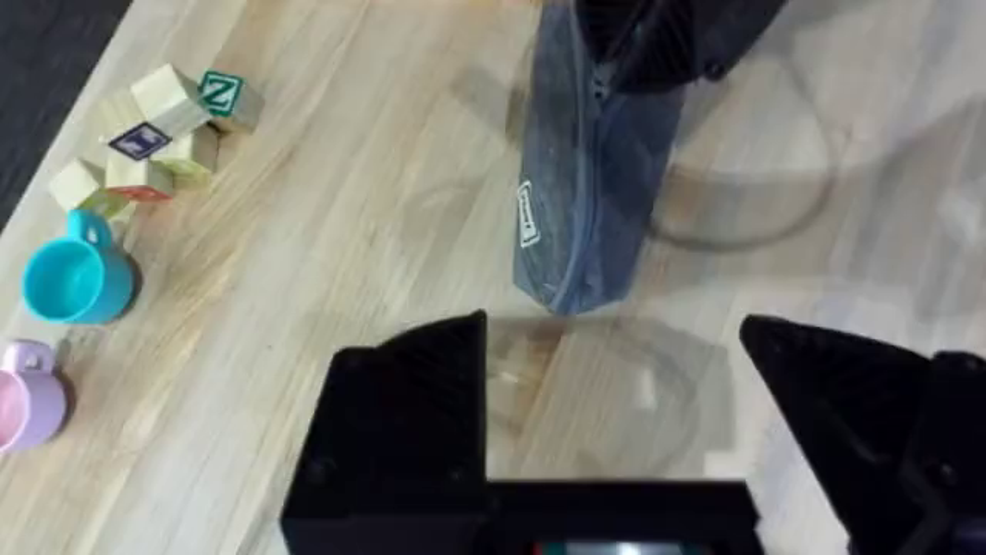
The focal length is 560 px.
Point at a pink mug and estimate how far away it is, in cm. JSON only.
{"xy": [33, 392], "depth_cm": 35.5}
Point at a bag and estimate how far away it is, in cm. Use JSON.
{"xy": [596, 131], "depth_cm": 29.2}
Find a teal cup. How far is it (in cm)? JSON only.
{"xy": [77, 275], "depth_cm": 38.8}
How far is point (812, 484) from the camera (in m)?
0.341
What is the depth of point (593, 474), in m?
0.353
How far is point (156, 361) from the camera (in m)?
0.387
